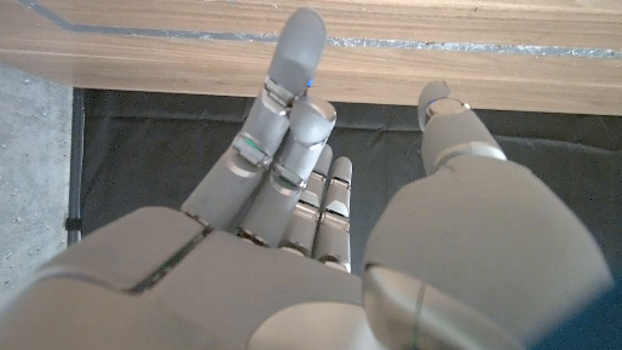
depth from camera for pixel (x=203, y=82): The camera is separated from pixel (x=203, y=82) by 0.491 m.
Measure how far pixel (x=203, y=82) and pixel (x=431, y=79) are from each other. Measured in 3D, the distance from pixel (x=203, y=82) to pixel (x=431, y=79) is 0.384 m.
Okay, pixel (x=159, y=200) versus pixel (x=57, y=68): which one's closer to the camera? Depth-wise, of pixel (x=159, y=200) and pixel (x=57, y=68), the nearer is pixel (x=57, y=68).
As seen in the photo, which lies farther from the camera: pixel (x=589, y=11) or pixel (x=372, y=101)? Out of pixel (x=589, y=11) and pixel (x=372, y=101), the one further from the camera is pixel (x=372, y=101).
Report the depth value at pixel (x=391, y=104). The depth at pixel (x=391, y=104) is 0.572 m.
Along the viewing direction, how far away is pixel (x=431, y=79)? Looking through the camera, pixel (x=431, y=79) is about 0.420 m away.
